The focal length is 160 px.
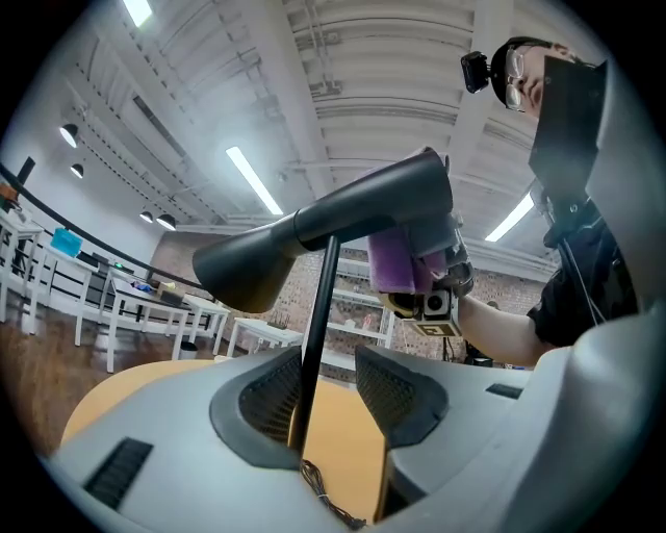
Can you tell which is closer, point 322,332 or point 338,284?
point 322,332

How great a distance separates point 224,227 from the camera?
11.289 ft

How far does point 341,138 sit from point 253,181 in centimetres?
119.3

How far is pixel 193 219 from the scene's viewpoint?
412.3 cm

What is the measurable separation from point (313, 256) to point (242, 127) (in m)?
2.34

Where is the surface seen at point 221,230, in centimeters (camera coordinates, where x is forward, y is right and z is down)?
(353.9, -285.3, -85.3)

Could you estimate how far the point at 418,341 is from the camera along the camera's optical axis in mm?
1989

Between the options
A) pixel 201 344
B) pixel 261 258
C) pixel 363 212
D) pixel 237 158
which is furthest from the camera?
pixel 201 344

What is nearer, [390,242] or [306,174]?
[390,242]

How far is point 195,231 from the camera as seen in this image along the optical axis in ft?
12.42

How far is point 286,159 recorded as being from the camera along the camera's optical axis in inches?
78.01

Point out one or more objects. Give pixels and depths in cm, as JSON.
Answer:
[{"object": "cloth", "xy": [392, 260], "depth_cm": 12.4}, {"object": "thin black stem", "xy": [316, 312], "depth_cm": 11.2}]

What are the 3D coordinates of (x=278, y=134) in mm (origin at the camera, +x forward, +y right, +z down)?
(1610, -671, -1645)

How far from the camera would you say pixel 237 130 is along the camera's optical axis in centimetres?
155.0

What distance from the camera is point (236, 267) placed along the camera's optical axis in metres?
0.15

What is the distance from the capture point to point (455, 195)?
5.688 feet

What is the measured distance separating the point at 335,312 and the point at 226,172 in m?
3.17

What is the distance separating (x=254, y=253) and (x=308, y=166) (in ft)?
5.96
